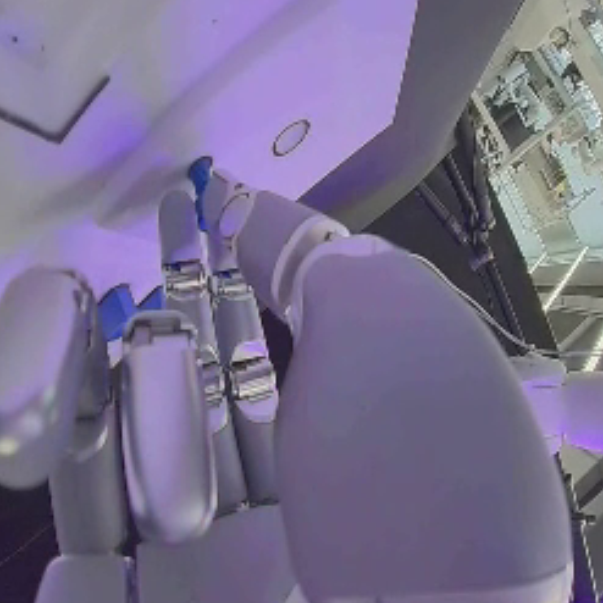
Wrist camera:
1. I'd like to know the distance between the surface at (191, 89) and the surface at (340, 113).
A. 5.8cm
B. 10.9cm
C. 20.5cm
B.
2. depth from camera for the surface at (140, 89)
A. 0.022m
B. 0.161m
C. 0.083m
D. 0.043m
C.
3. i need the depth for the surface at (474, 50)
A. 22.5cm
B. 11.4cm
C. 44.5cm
A.
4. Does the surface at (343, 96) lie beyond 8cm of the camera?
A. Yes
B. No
A.
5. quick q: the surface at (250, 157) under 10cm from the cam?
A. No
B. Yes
A.
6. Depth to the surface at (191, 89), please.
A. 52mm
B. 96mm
B.
